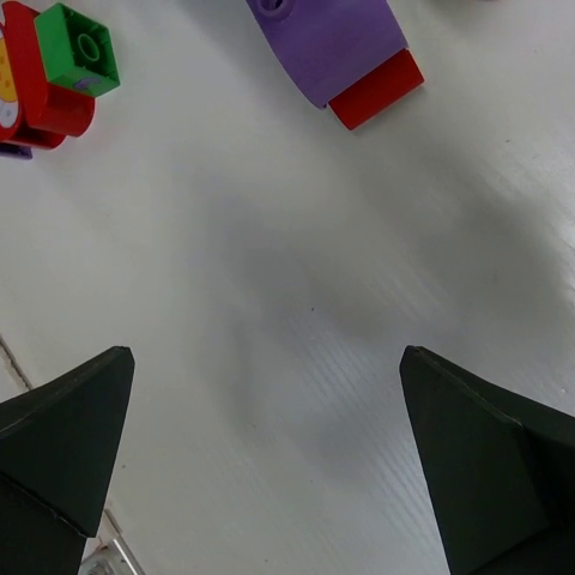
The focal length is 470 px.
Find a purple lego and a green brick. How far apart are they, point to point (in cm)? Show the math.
Purple lego: pixel (327, 42), depth ≈ 12.9 cm
Green brick: pixel (74, 42), depth ≈ 22.9 cm
Offset in the image plane ≈ 12.5 cm
Depth offset = 22.9 − 12.9 = 10.0 cm
Distance = √(offset in the image plane² + depth offset²) = √(12.5² + 10.0²) = 16.0 cm
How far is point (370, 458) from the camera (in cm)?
21.3
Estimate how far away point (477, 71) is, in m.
0.177
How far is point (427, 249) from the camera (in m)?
0.192
